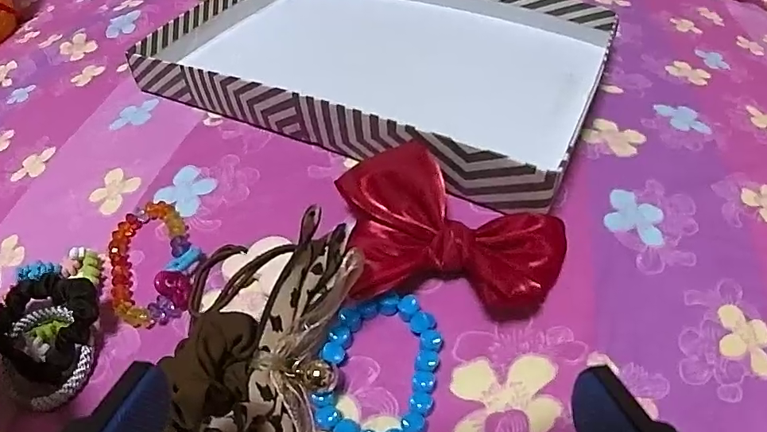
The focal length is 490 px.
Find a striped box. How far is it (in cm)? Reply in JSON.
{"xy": [492, 180], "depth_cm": 22.4}
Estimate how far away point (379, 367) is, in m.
0.190
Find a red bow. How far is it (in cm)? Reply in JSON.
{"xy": [509, 259], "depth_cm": 20.0}
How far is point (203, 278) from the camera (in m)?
0.224
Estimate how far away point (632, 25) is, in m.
0.389
